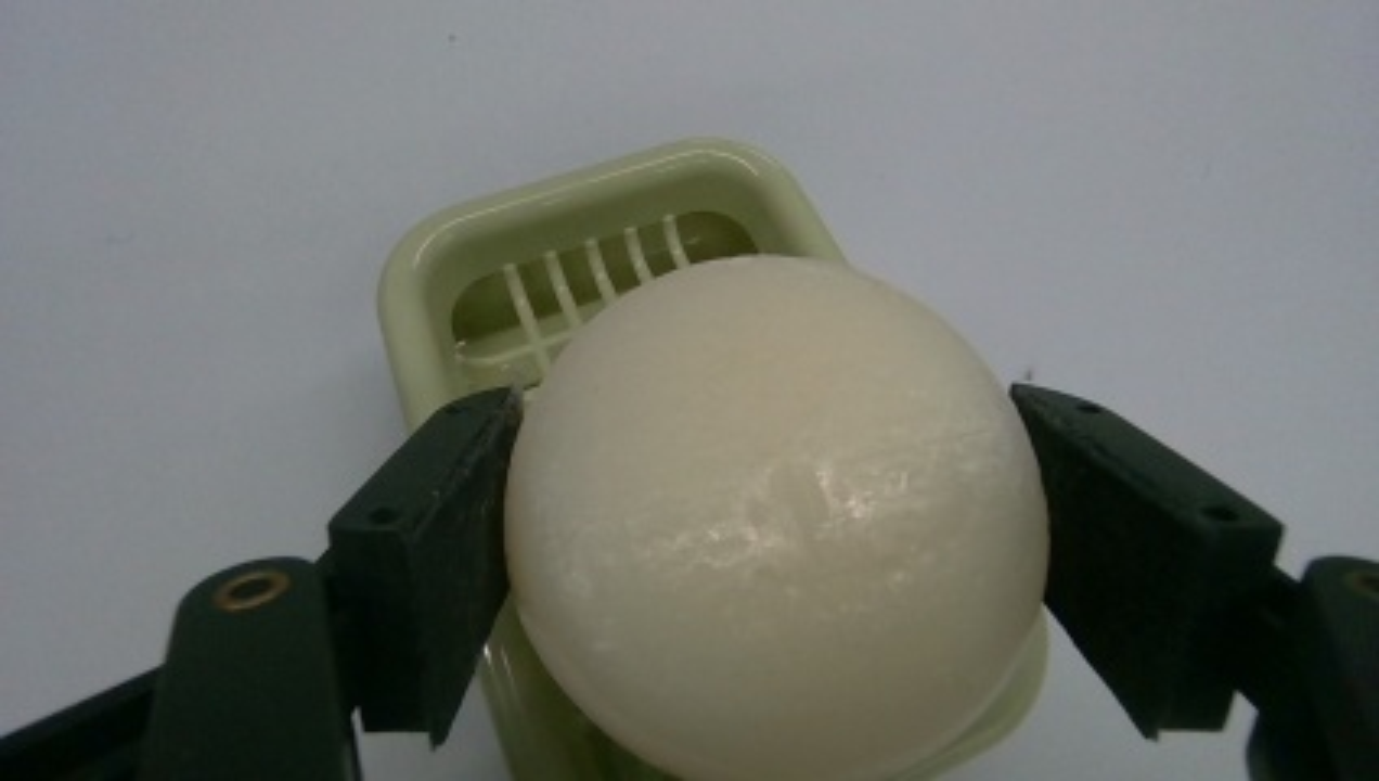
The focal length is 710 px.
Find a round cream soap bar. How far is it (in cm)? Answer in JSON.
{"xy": [778, 525], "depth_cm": 7.2}
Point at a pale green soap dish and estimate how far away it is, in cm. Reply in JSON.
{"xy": [508, 268], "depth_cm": 14.2}
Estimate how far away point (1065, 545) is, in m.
0.084
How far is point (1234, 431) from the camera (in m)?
0.159
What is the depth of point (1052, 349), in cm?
16.6
